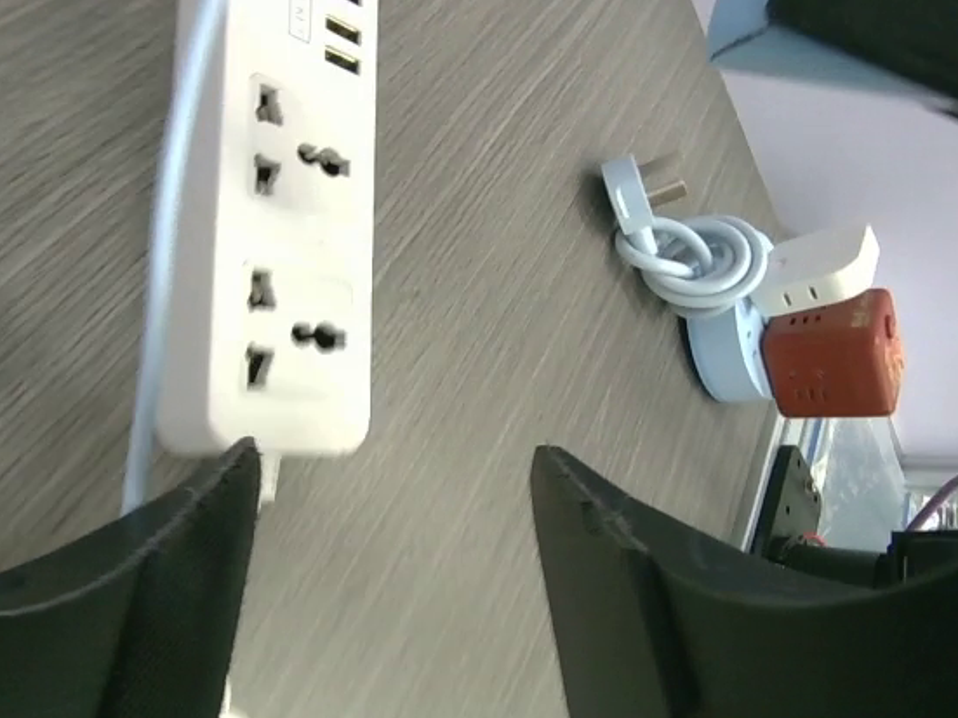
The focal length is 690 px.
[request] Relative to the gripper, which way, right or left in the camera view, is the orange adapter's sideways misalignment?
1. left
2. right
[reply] 2.
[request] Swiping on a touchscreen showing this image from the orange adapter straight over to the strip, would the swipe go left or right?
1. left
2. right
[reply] 1.
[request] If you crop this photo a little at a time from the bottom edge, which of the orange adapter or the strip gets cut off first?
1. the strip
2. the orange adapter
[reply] 2.
